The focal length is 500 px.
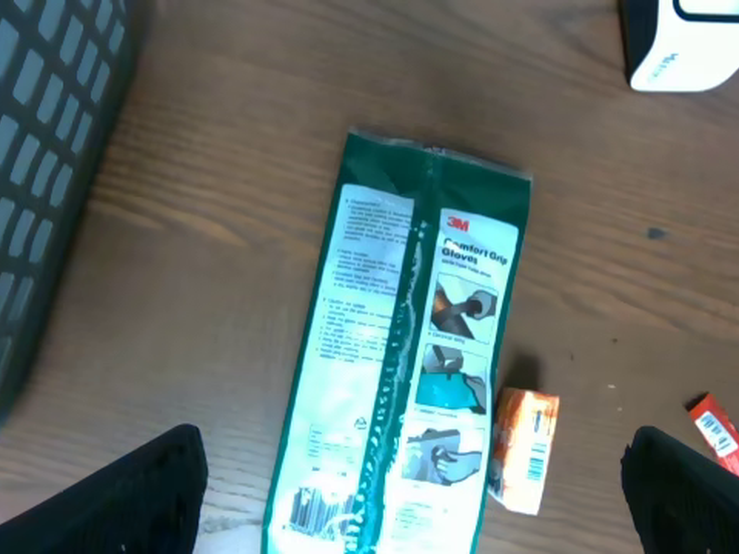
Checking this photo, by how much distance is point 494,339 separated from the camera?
13.35 inches

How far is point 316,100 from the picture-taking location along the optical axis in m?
0.396

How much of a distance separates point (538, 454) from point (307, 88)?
0.317m

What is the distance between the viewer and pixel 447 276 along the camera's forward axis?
1.088 feet

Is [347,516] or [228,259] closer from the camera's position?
[347,516]

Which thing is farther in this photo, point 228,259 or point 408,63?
point 408,63

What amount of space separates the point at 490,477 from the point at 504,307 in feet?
0.380

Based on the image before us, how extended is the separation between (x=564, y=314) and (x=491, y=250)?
8.9 cm

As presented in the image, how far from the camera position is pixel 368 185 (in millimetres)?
343

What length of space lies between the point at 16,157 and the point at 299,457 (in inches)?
8.84

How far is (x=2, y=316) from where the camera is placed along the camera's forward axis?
29.4cm

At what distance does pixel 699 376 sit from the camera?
375mm

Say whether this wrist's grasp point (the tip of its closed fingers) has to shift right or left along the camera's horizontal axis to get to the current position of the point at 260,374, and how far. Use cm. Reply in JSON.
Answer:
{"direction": "left", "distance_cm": 8.3}

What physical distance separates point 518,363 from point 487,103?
0.693 ft

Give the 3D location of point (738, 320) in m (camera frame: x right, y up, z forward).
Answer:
(0.303, -0.036, 0.383)

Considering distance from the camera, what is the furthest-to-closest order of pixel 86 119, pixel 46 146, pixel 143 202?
1. pixel 143 202
2. pixel 86 119
3. pixel 46 146

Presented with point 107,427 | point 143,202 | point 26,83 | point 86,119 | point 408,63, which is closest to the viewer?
point 26,83

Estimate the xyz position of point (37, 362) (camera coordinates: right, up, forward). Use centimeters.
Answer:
(-22.4, -5.8, 35.7)

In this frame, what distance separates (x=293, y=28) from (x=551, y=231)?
0.263 m

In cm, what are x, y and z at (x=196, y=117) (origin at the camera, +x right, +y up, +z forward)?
(-13.0, 12.1, 38.9)

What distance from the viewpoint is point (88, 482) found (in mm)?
75

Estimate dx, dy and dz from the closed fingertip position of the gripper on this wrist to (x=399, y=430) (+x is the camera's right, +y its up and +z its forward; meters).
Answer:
(0.012, -0.062, 0.219)

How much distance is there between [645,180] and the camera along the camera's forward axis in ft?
1.310

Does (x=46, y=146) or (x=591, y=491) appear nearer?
(x=46, y=146)

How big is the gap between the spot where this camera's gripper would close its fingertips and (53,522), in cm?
5.5

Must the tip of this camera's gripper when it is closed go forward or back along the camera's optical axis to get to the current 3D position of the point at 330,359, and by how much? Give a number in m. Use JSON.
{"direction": "forward", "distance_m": 0.227}

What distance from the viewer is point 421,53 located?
0.408 metres
